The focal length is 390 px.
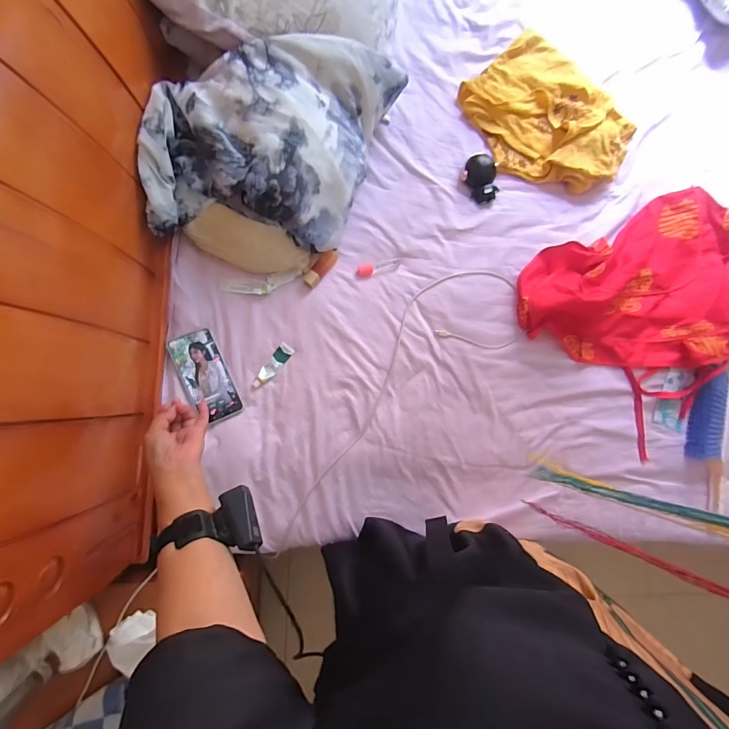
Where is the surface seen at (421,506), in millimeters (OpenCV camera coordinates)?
(111, 278, 758)

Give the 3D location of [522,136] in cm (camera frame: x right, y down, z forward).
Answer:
(32.7, -47.3, 80.6)

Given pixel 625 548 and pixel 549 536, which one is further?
pixel 549 536

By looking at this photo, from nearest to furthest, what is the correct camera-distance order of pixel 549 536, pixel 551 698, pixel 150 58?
pixel 551 698
pixel 150 58
pixel 549 536

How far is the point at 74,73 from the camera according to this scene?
1.614 feet

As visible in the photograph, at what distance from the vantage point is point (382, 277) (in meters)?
0.76

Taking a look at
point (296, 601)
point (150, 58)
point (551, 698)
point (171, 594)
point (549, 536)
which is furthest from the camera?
point (296, 601)

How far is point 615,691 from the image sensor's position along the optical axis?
21.7 centimetres

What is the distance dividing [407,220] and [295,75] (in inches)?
11.97

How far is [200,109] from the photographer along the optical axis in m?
0.61

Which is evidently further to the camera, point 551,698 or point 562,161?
point 562,161

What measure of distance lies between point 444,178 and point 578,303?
36.3 centimetres

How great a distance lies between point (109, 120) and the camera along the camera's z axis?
1.828 feet

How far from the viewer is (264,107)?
0.62 m

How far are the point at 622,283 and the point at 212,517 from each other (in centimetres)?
80.0

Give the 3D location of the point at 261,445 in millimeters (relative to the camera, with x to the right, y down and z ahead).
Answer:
(-187, 147, 705)

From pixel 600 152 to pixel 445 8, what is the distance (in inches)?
17.90

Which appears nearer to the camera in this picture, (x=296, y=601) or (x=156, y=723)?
(x=156, y=723)

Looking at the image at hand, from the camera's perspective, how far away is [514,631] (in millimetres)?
272

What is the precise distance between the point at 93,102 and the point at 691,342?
1103mm

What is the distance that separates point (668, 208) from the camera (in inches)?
32.69

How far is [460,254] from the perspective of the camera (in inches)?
30.77

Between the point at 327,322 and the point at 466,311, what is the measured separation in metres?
0.28
